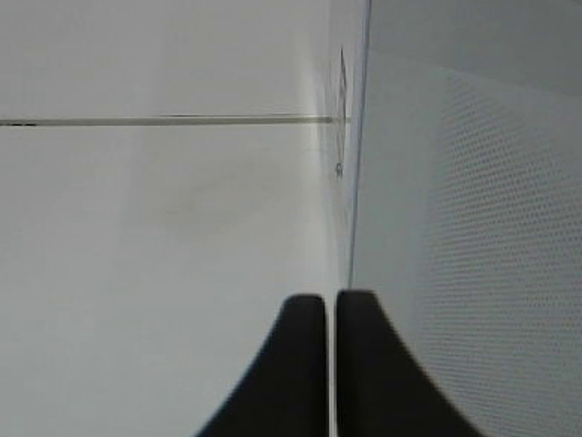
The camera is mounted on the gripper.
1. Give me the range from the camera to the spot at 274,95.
around 59 centimeters
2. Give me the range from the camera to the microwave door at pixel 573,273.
around 22 centimeters
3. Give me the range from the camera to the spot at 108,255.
around 47 centimeters
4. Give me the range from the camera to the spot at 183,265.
around 46 centimeters
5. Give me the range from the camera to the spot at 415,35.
around 24 centimeters
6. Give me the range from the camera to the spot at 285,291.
around 44 centimeters
